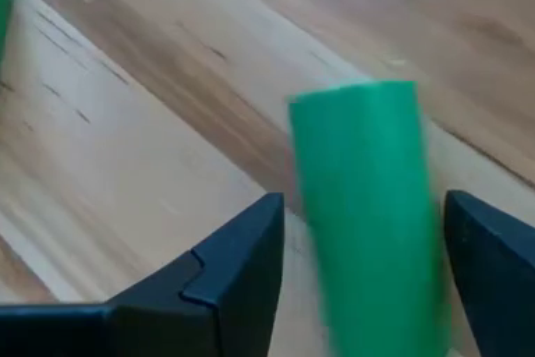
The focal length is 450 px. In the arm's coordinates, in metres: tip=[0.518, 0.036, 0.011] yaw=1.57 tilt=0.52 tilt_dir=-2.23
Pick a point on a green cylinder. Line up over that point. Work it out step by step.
Green cylinder: pixel (372, 230)
Spot straight below the gripper: (368, 209)
Gap right in the picture ~ 0.004 m
Gap up in the picture ~ -0.003 m
Picture right, in the arm's axes = (cos(yaw), sin(yaw)) = (cos(1.57), sin(1.57)) = (0.001, 1.000)
Picture up, in the arm's axes = (-sin(yaw), cos(yaw)) = (-1.000, 0.001)
Move = gap right * picture right + gap up * picture up = 0.004 * (0.001, 1.000) + (-0.003) * (-1.000, 0.001) = (0.003, 0.004) m
Goal = tip + move = (0.518, 0.036) + (0.003, 0.004) = (0.521, 0.040) m
Length of the move = sqrt(0.003**2 + 0.004**2) = 0.005 m
Lined up to begin with (within 0.02 m)? 0.005 < 0.02, so yes
